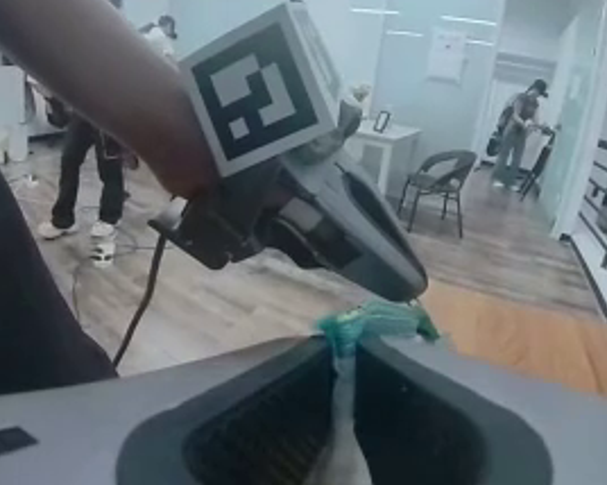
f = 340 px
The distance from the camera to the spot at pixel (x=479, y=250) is 239.4 centimetres.
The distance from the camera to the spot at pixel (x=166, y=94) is 16.4 centimetres.
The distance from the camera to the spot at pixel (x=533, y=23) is 275.5 centimetres.
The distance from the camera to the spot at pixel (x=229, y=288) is 176.7 centimetres.
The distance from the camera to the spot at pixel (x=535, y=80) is 308.3 centimetres.
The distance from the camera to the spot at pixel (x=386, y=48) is 276.2 centimetres.
